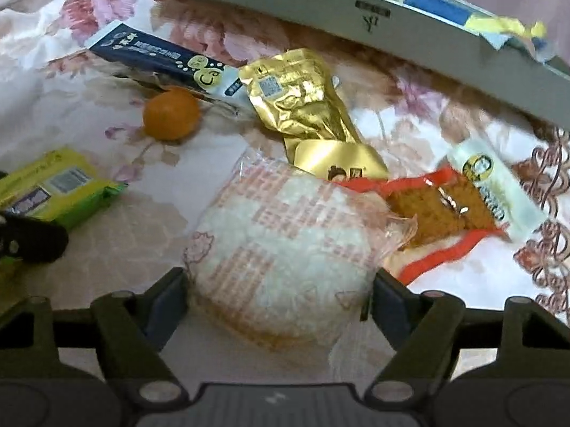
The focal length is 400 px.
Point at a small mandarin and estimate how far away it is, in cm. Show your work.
Location: (171, 115)
Opposite edges: (142, 114), (200, 114)
Size in the image = 200 − 142 = 58 px
Real size ≈ 3.7 cm
Depth = focal length × real size ÷ size in the image = 400 × 3.7 ÷ 58 = 25.5 cm
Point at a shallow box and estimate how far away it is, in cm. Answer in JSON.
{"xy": [551, 91], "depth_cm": 20.7}
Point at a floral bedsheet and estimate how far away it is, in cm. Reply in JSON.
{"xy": [5, 91], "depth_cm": 24.3}
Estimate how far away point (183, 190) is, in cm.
21.3
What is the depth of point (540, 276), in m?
0.200
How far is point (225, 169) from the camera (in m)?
0.229
